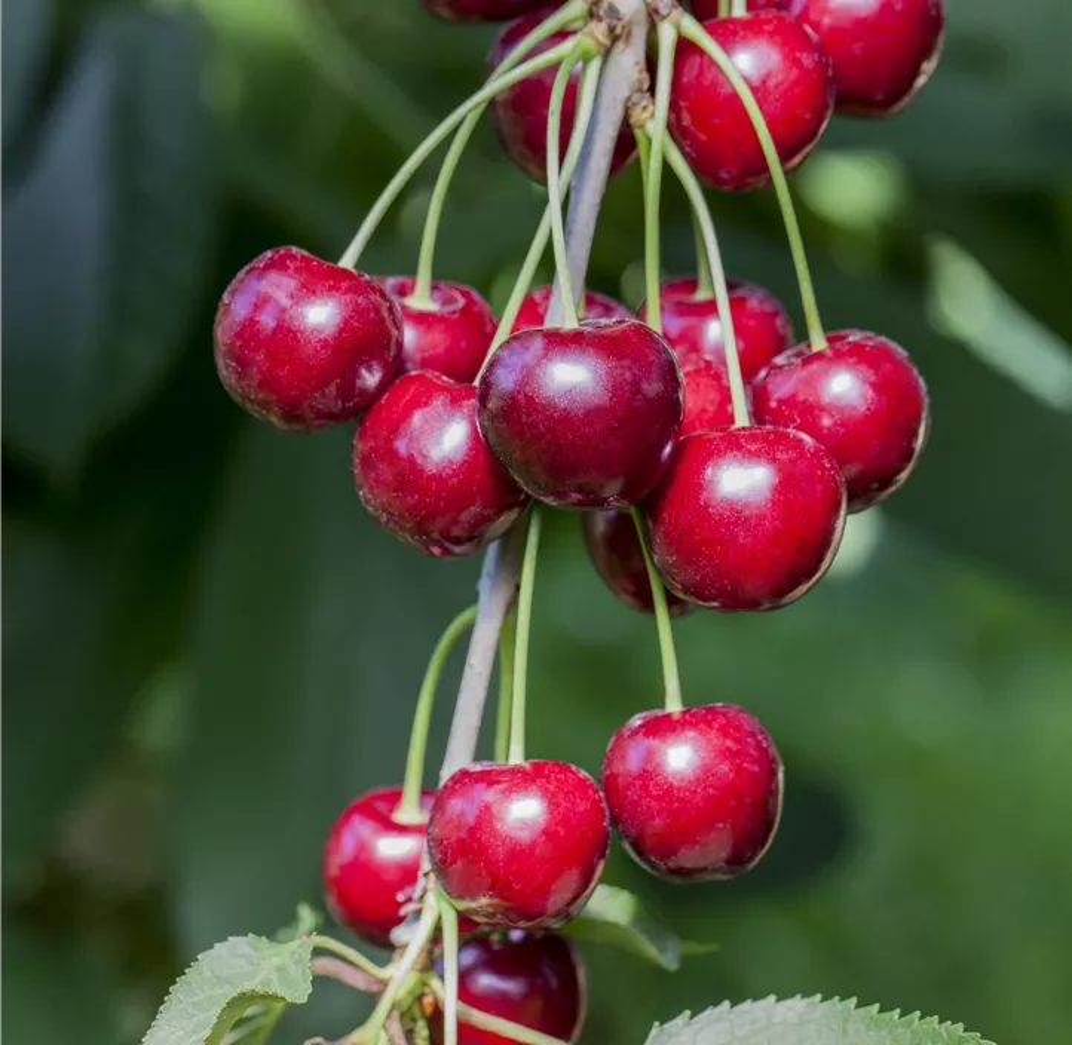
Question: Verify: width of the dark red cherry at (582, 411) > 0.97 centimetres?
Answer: yes

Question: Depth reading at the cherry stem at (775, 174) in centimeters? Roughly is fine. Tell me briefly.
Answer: Roughly 30 centimetres.

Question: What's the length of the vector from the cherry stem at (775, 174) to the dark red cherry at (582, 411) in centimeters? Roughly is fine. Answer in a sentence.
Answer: They're about 5 centimetres apart.

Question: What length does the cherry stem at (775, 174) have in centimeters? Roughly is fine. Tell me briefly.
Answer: 4 centimetres end to end.

